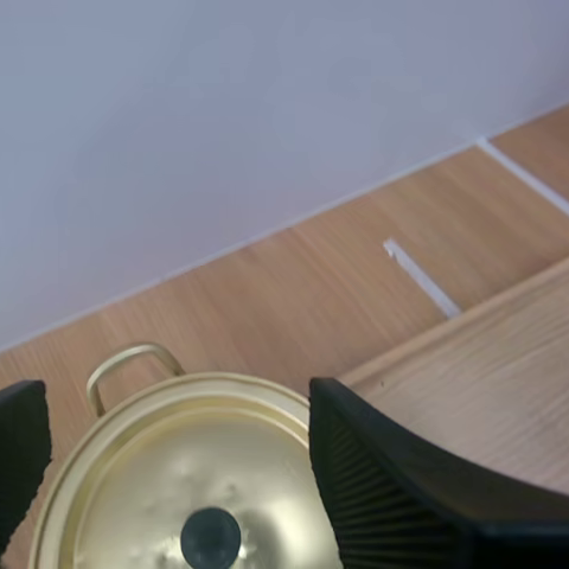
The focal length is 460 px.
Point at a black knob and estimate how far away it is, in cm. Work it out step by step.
Pixel: (210, 538)
Edges: (180, 538), (240, 538)
Size in pixels = 240 − 180 = 60 px
Physical size ≈ 2.5 cm
Distance from the camera = focal length × physical size / size in pixels = 460 × 2.5 / 60 = 19.2 cm
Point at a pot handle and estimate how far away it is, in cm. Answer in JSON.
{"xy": [141, 349], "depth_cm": 25.6}
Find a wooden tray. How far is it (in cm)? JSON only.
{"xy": [497, 385], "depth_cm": 31.7}
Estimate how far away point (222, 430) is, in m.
0.252
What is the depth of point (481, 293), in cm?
37.0
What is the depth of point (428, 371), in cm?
32.6
